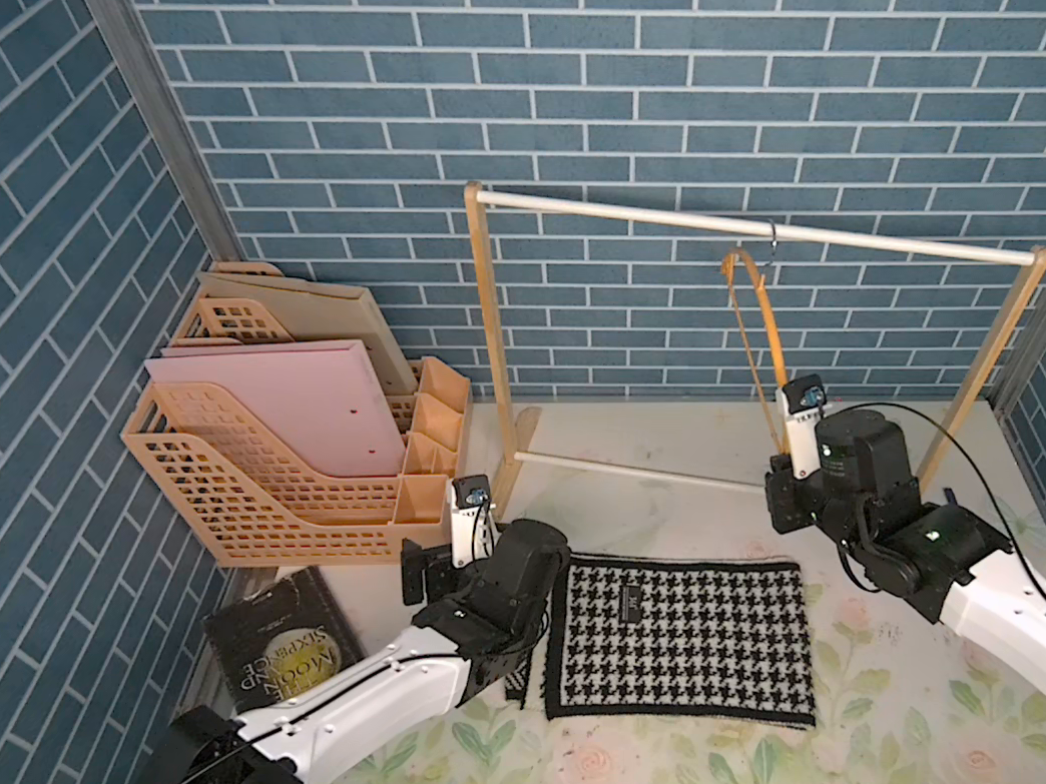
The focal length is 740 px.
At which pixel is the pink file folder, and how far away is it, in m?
(320, 408), 0.929 m
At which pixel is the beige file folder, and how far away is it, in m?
(315, 311), 0.966 m
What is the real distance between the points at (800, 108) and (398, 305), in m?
0.63
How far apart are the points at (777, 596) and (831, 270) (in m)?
0.48
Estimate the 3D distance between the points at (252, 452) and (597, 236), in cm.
54.8
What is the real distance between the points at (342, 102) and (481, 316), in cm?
30.2
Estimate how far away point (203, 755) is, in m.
0.44
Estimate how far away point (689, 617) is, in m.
0.96
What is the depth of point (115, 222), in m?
0.83
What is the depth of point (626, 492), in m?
1.12
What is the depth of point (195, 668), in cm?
97.8
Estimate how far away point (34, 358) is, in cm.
70.0
